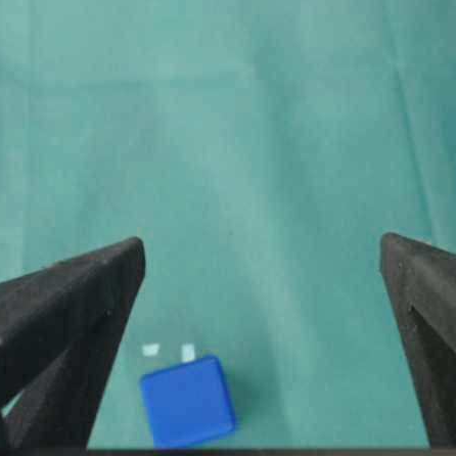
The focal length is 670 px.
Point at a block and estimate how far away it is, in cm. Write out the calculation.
Position in the image: (187, 402)
Opposite edges: (148, 415), (227, 393)
Size in pixels = √((227 - 148)² + (415 - 393)²) = 82 px
Real size ≈ 3.8 cm
Distance from the camera = focal length · real size / size in pixels = 670 · 3.8 / 82 = 31.0 cm
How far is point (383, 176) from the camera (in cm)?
40.3
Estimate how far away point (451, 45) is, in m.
0.43
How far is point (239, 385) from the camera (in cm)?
36.5
